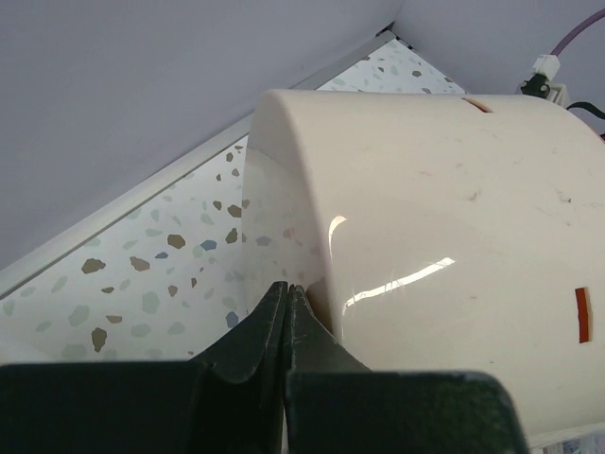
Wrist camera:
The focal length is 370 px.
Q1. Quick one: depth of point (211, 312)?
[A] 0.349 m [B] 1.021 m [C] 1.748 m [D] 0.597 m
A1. A

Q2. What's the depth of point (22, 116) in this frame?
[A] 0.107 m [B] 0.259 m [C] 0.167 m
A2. B

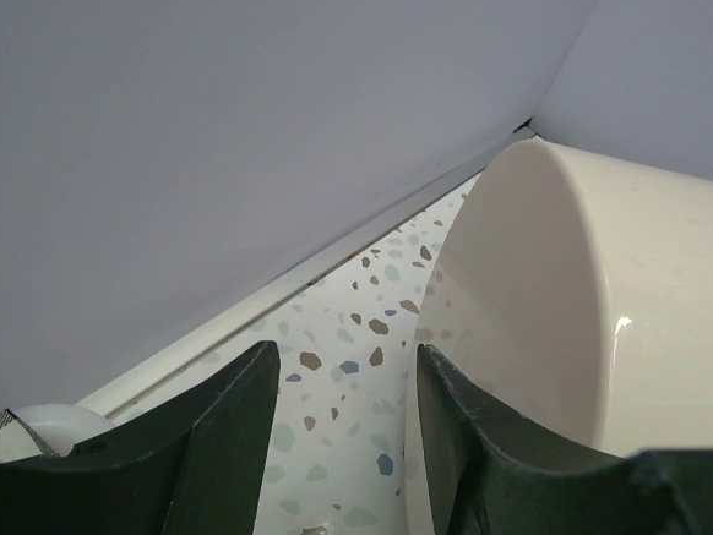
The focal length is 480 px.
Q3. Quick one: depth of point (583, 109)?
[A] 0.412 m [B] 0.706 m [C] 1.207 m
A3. B

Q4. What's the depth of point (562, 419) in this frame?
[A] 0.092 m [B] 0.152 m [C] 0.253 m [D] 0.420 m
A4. B

